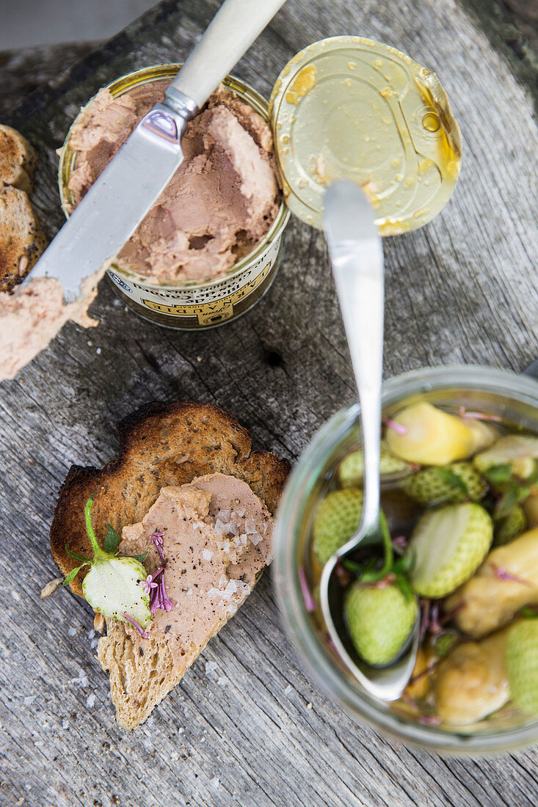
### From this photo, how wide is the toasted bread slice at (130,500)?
My estimate is 8.1 cm.

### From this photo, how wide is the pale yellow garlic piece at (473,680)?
My estimate is 2.2 cm.

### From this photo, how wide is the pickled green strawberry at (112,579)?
My estimate is 2.4 cm.

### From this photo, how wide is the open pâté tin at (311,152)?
My estimate is 8.8 cm.

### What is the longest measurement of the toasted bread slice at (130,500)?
Best guess, 12.3 cm.

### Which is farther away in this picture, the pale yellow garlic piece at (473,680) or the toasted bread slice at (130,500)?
The toasted bread slice is farther.

